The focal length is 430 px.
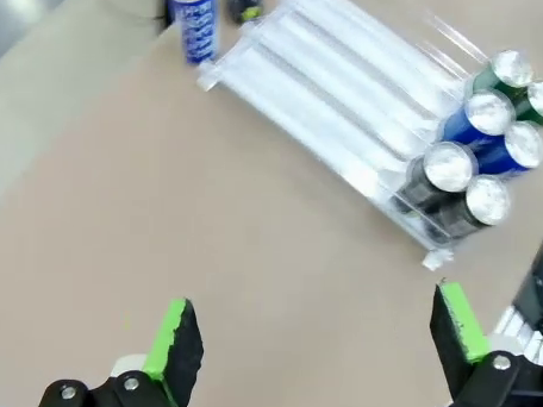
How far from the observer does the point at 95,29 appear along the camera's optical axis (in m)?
1.560

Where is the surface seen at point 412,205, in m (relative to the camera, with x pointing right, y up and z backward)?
(0.154, -0.003, -0.455)

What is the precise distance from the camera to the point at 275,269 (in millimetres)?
490

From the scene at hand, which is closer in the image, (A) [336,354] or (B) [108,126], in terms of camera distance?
(A) [336,354]

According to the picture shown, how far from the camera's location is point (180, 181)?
50.5cm

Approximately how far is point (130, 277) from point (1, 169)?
4.122ft

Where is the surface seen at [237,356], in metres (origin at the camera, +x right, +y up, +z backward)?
(-0.039, -0.172, -0.466)

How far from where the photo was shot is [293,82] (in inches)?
21.09

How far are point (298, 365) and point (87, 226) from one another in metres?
0.295

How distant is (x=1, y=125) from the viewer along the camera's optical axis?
4.682 feet

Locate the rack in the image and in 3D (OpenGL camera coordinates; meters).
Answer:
(324, 88), at (0.068, 0.147, -0.537)

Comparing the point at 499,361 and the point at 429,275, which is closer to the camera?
the point at 499,361

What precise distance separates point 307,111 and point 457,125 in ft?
0.622

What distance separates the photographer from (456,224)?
422 mm

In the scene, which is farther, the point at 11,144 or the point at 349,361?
the point at 11,144

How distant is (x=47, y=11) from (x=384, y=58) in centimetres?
164.3

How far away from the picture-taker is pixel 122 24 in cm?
157.2

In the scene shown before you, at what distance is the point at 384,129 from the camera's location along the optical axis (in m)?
0.530
